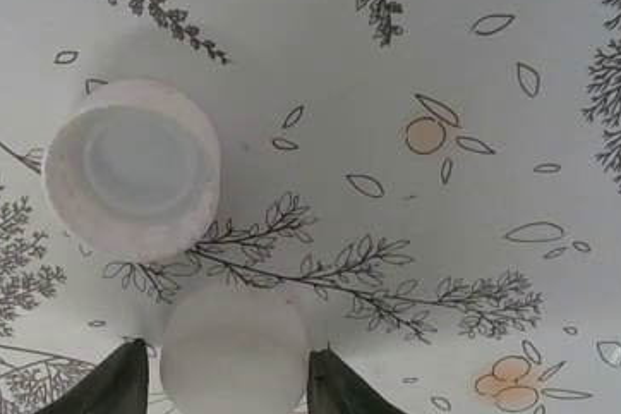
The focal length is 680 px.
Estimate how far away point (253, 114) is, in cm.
12.4
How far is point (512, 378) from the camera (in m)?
0.156
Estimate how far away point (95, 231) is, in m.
0.126
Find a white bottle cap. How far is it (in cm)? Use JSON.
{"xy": [131, 170], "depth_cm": 12.4}
